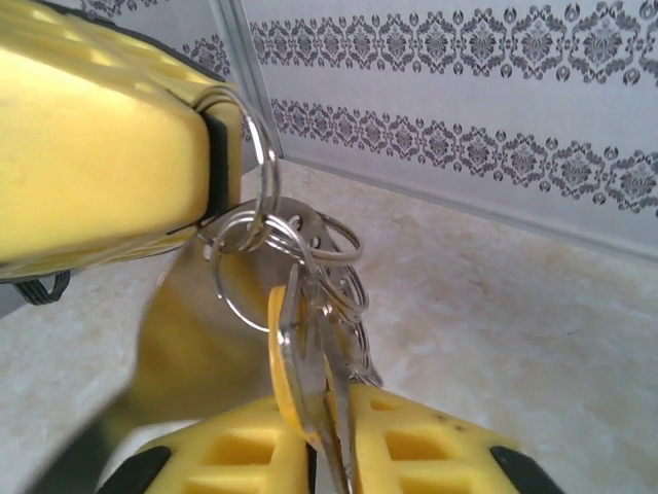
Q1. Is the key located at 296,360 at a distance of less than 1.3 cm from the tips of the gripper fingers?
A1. No

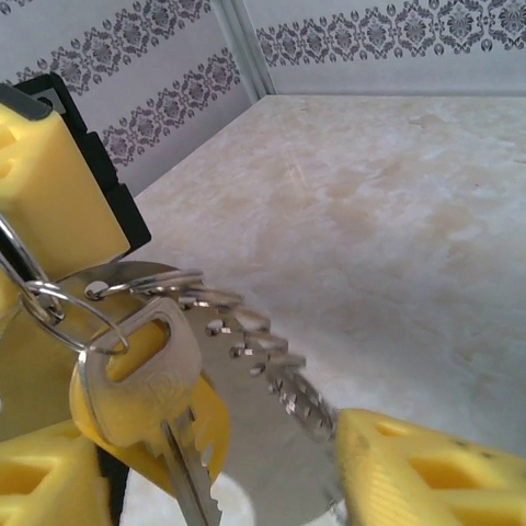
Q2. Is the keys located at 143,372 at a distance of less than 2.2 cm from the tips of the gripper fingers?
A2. No

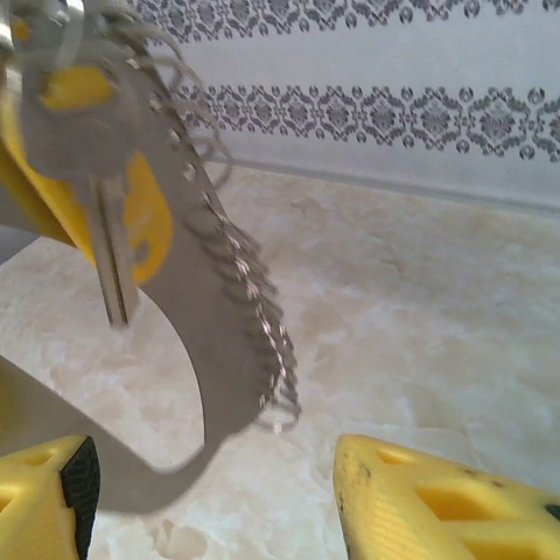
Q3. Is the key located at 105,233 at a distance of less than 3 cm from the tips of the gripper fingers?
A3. No

